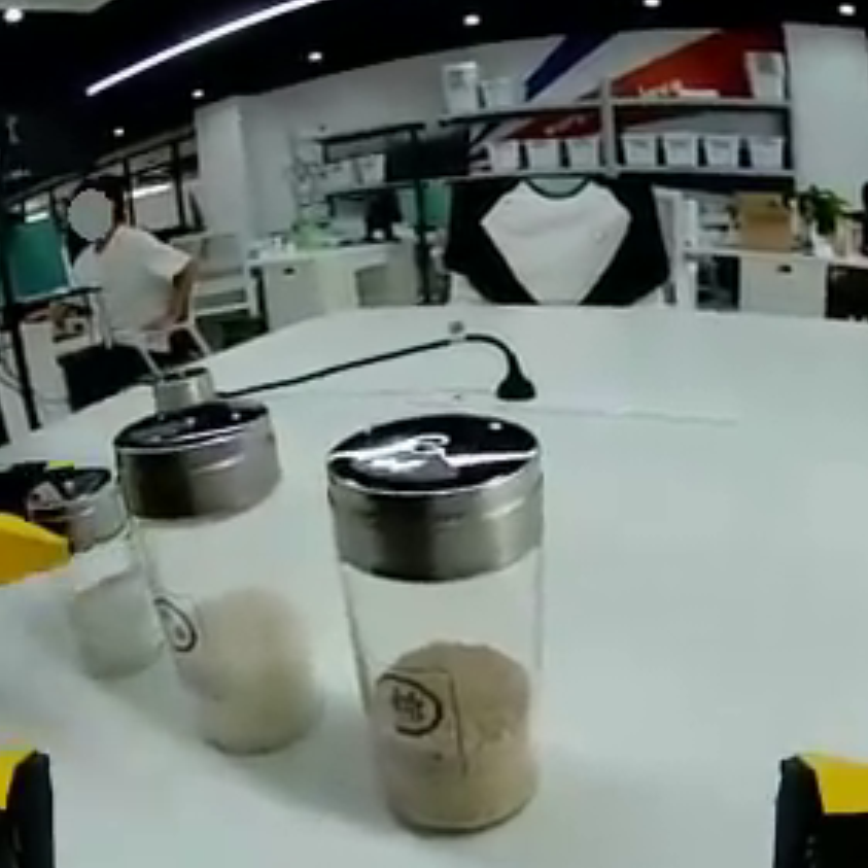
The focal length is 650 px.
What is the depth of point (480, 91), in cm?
472.0
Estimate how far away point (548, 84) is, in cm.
473.1
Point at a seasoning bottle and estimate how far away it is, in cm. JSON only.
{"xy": [437, 495], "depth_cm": 13.8}
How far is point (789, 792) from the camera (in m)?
0.087
